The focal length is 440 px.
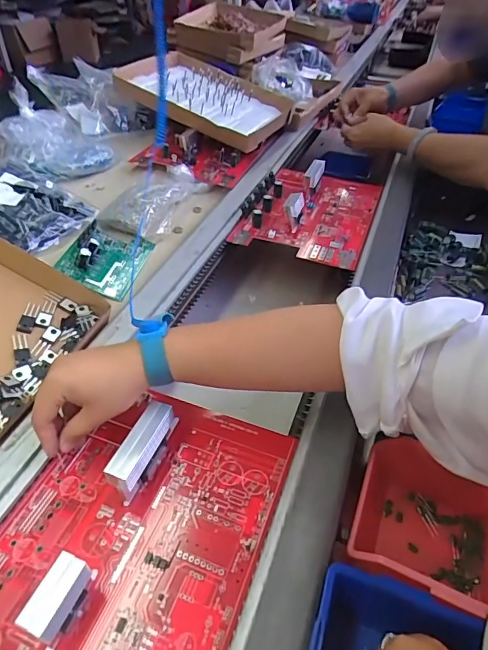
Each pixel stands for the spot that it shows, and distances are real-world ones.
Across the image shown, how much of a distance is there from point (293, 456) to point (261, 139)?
691 mm

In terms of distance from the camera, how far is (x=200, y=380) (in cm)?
38.9

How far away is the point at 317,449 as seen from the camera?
0.398 m

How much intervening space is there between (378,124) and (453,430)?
70.8cm

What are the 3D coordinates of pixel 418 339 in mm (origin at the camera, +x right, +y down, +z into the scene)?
(127, 11, 320)

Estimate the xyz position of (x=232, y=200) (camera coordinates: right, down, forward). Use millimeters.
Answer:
(-18, -209, 737)

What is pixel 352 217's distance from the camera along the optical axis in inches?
29.01

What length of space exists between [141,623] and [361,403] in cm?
22.7

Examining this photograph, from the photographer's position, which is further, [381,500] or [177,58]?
[177,58]

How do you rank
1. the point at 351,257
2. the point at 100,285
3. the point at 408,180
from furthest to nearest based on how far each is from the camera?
the point at 408,180 > the point at 351,257 > the point at 100,285

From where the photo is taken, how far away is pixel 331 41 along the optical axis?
1.379 m

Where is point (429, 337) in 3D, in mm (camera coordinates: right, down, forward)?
(133, 9, 315)

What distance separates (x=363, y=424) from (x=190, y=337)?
0.534 feet

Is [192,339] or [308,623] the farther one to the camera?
[192,339]

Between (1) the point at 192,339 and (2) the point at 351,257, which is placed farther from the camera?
(2) the point at 351,257

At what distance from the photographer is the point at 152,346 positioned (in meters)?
0.373

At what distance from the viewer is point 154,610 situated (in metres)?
0.312

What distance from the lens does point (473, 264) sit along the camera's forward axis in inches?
28.28

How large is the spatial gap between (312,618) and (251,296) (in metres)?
0.497

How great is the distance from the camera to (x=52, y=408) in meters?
0.363

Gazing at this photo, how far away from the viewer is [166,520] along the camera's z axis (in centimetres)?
36.0

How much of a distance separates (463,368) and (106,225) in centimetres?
54.1

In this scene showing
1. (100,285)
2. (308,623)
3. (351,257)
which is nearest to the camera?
(308,623)
